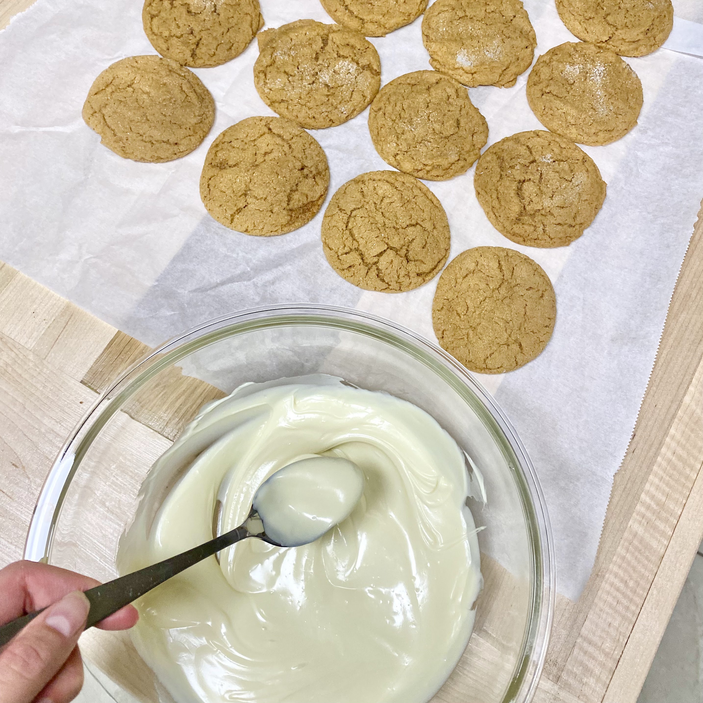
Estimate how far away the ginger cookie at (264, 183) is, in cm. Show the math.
Opposite edges: (200, 175), (329, 175)
True size ≈ 7.7 cm
Apparent size = 329 - 200 = 129 px
Focal length ≈ 750 px
Depth = focal length · true size / apparent size = 750 · 7.7 / 129 = 44.8 cm
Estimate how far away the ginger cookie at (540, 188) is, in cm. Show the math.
Opposite edges: (474, 185), (606, 185)
True size ≈ 7.9 cm
Apparent size = 606 - 474 = 132 px
Depth = focal length · true size / apparent size = 750 · 7.9 / 132 = 44.9 cm
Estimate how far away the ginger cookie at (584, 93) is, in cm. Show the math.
Opposite edges: (526, 94), (643, 94)
True size ≈ 7.2 cm
Apparent size = 643 - 526 = 117 px
Depth = focal length · true size / apparent size = 750 · 7.2 / 117 = 46.2 cm
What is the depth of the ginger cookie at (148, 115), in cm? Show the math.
Opposite edges: (82, 108), (215, 108)
True size ≈ 8.0 cm
Apparent size = 215 - 82 = 133 px
Depth = focal length · true size / apparent size = 750 · 8.0 / 133 = 45.1 cm
